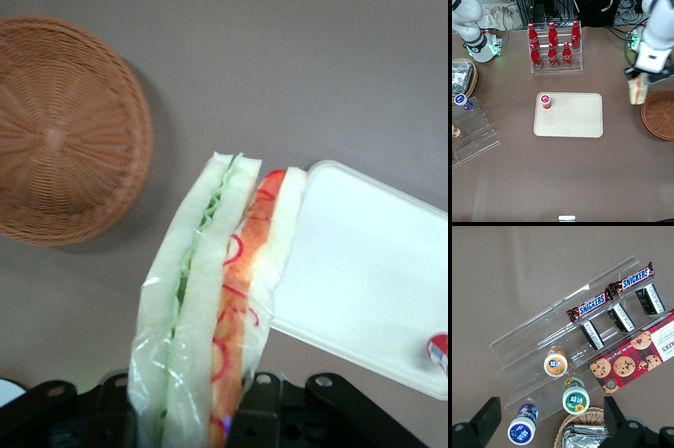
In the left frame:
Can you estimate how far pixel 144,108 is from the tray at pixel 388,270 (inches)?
Somewhere around 16.5 inches.
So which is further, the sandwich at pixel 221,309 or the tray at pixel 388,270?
I think the tray.
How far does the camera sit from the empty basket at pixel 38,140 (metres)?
About 0.528 metres from the camera.
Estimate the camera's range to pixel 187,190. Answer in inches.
It's roughly 21.2 inches from the lens.
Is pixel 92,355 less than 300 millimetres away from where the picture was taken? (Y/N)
N
